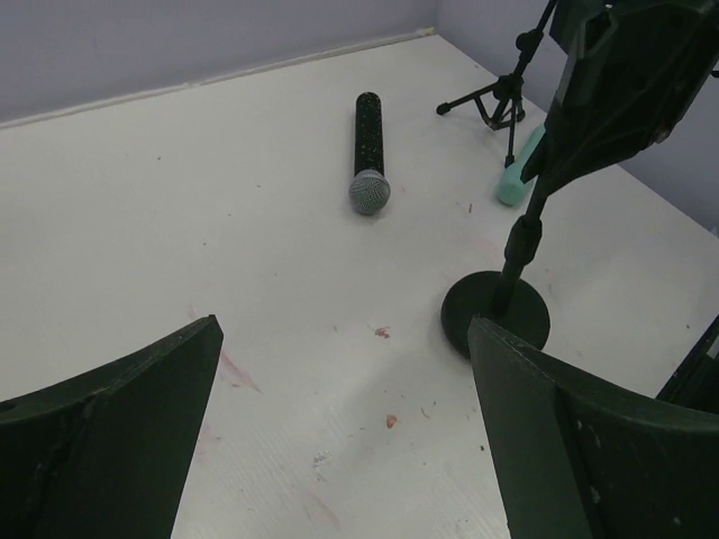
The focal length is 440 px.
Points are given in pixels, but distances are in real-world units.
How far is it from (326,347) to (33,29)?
0.487m

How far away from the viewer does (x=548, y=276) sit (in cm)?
55.7

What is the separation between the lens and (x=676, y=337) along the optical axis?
1.769ft

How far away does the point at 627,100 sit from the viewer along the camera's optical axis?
260 millimetres

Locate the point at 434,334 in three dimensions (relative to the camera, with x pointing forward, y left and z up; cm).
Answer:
(47.2, -7.7, -6.3)

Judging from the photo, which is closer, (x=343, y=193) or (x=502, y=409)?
(x=502, y=409)

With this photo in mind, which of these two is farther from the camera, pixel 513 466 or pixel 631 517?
pixel 513 466

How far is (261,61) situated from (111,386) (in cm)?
73.8

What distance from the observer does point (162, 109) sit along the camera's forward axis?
0.601 meters

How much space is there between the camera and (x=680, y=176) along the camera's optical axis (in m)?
0.718

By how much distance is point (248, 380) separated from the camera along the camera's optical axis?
15.87 inches

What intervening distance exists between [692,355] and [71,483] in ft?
2.103

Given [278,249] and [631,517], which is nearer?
[631,517]

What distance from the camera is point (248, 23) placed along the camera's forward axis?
65.6cm

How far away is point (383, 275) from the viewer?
0.506 meters

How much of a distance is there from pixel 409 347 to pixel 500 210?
270mm

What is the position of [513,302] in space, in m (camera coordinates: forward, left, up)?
(0.459, -0.158, -0.029)
